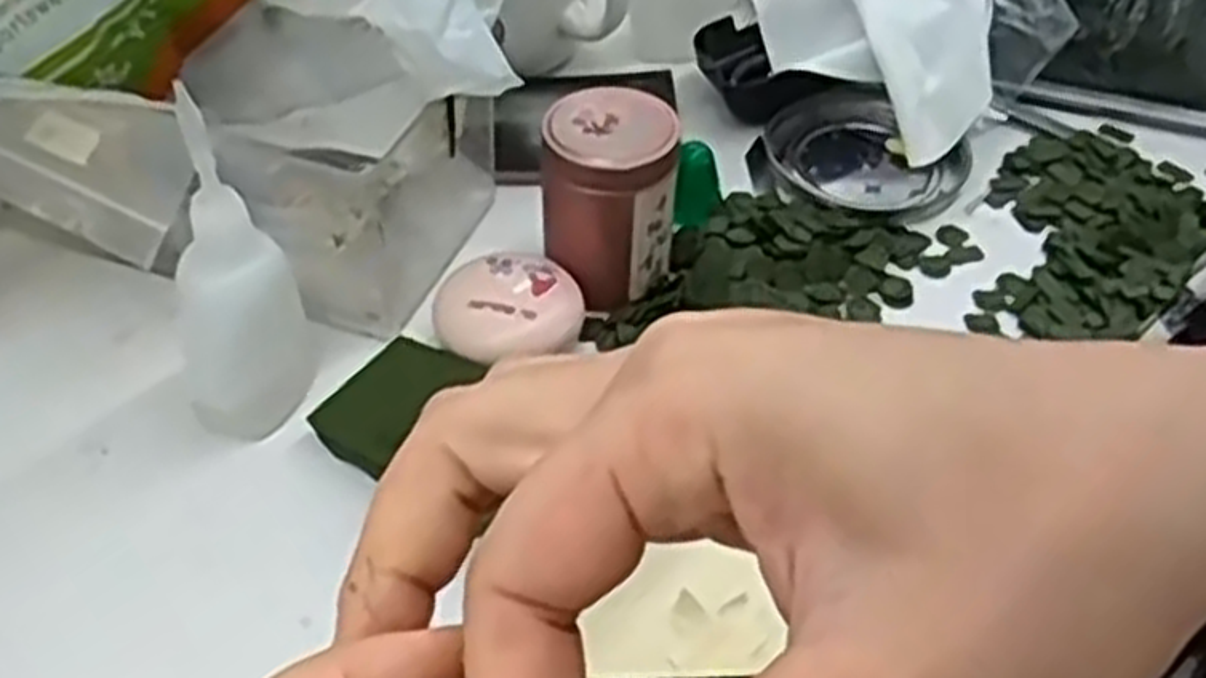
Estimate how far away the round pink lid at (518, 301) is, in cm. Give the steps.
Opposite edges: (432, 307), (585, 307)
True size ≈ 5.1 cm
Size in pixels = 585 - 432 = 153 px
Focal length ≈ 1220 px
Depth = focal length × true size / size in pixels = 1220 × 5.1 / 153 = 40.7 cm
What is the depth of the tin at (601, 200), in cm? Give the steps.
Opposite edges: (610, 86), (610, 311)
True size ≈ 7.6 cm
Size in pixels = 311 - 86 = 225 px
Depth = focal length × true size / size in pixels = 1220 × 7.6 / 225 = 41.2 cm
